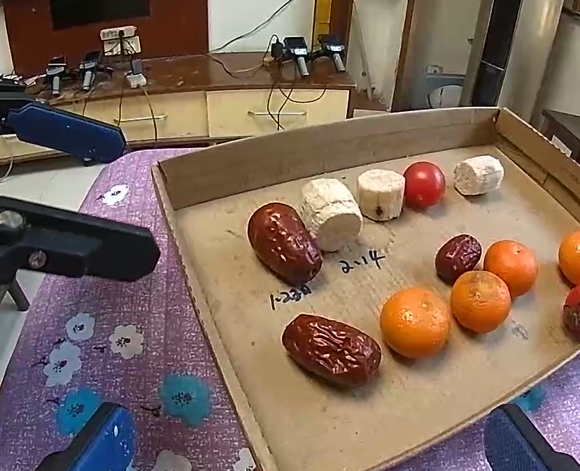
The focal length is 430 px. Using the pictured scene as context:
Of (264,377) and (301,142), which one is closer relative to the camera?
(264,377)

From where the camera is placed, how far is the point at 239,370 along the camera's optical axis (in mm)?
188

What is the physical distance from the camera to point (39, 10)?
1640 millimetres

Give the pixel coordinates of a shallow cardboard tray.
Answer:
(269, 453)

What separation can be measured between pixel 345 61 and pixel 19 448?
2039 millimetres

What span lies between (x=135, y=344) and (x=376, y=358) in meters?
0.11

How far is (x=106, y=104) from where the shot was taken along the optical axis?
1615mm

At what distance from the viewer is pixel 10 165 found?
1.78 meters

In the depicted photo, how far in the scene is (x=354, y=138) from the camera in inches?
11.98

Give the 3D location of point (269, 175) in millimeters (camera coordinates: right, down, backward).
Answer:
(-14, -41, -290)

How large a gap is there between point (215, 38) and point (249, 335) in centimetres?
203.6

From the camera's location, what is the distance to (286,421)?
17.1cm

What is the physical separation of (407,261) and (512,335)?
2.92 inches

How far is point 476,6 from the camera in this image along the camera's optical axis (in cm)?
176.0

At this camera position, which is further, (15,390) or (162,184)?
(162,184)

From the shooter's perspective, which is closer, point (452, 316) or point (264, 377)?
point (264, 377)

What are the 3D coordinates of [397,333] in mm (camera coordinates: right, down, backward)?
(48, 44, -185)

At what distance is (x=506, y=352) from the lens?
199 millimetres
